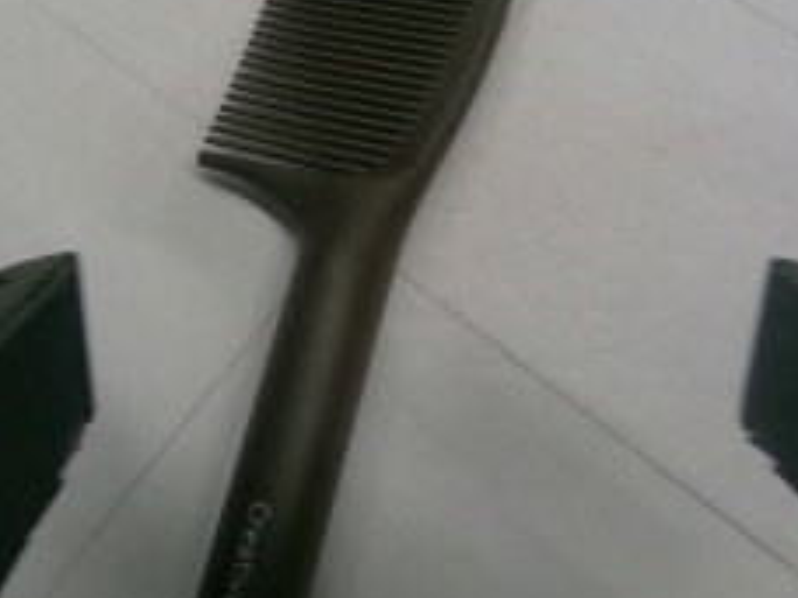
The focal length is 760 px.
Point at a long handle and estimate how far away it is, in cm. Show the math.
Pixel: (288, 473)
Endpoints: (246, 442), (340, 469)
Size in the image = sqrt((340 - 246)**2 + (469 - 442)**2) = 98 px
Actual size ~ 1.8 cm
Depth = focal length * actual size / size in the image = 760 * 1.8 / 98 = 14.0 cm
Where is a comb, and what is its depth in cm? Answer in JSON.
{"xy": [365, 61], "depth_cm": 16.0}
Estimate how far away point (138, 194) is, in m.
0.164
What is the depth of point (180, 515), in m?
0.149
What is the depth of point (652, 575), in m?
0.140
